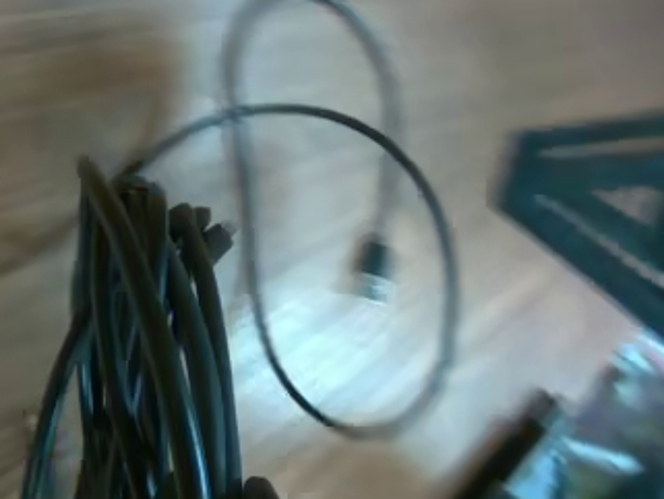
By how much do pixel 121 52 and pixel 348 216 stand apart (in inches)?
5.78

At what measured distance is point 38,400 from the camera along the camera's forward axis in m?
0.21

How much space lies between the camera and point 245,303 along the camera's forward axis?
28.3 cm

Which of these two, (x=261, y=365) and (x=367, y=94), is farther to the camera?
(x=367, y=94)

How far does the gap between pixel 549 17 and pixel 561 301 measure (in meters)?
0.23

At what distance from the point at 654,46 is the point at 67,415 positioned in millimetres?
630

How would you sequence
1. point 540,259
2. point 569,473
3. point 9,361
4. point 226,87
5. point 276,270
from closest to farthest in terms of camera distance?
point 9,361
point 226,87
point 276,270
point 540,259
point 569,473

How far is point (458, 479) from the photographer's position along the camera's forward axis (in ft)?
1.56

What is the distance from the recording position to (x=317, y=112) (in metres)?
0.30

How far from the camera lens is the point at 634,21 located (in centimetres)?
60.7

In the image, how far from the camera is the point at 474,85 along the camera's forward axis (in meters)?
0.41

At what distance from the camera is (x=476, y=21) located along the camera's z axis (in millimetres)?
402

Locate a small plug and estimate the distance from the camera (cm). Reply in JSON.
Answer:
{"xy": [373, 270], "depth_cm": 35.5}

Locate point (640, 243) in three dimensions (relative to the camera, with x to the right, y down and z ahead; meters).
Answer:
(0.089, -0.002, 0.213)

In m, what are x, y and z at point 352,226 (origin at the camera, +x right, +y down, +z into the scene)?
(0.009, -0.011, 0.336)

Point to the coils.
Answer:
(149, 353)

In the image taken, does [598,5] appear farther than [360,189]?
Yes

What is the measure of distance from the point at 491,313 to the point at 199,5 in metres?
0.31

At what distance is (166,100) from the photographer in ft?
0.77
